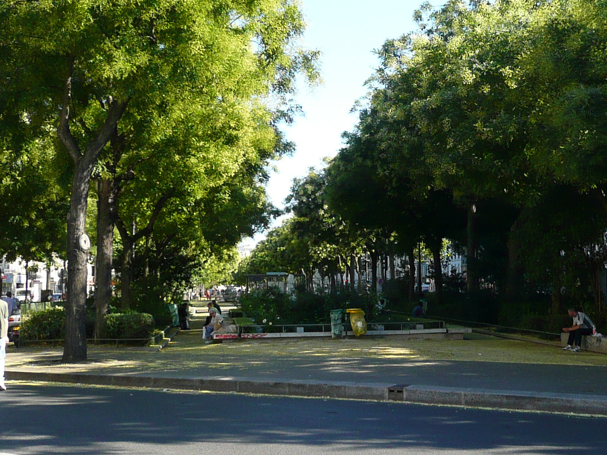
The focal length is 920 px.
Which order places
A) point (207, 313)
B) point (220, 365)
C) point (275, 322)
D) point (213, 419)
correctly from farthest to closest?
1. point (207, 313)
2. point (275, 322)
3. point (220, 365)
4. point (213, 419)

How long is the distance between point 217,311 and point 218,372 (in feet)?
33.9

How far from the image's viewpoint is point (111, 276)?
3724cm

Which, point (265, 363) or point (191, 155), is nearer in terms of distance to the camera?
point (265, 363)

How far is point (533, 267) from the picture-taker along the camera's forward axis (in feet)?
90.4

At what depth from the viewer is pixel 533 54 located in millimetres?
18894

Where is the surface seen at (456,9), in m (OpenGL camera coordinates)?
(5.58, 7.97, -33.08)

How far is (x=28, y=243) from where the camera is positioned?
36374 mm

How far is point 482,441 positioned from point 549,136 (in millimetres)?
10159

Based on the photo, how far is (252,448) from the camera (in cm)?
926

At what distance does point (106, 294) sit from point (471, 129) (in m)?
11.8

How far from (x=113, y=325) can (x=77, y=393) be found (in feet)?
31.9

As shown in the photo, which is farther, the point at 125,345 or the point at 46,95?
the point at 125,345

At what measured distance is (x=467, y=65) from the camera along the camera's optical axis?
73.3ft

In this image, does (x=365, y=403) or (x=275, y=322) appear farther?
(x=275, y=322)

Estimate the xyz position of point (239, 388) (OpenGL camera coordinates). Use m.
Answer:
(-0.98, -2.55, -15.12)

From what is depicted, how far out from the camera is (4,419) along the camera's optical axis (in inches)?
464

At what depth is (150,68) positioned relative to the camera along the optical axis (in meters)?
18.4

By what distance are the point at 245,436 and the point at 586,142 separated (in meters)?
9.06

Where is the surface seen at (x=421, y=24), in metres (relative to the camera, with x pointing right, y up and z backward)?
(4.60, 7.93, -35.48)

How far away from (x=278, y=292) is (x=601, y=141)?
16.7 m

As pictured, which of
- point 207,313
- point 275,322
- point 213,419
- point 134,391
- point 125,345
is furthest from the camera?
point 207,313

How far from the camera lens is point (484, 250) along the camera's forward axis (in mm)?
37275
